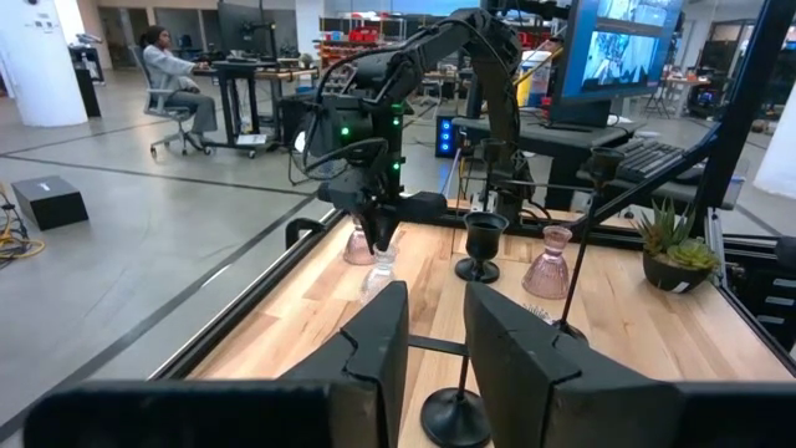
1. Straight-line distance, gripper fingertips to the black holder at 454,422? Measure in centimetres. Roughly is fine.
30
